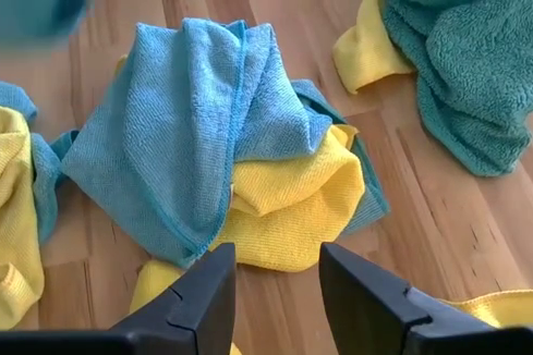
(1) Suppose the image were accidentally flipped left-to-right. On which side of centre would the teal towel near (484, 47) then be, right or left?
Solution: left
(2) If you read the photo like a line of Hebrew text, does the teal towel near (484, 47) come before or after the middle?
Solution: before
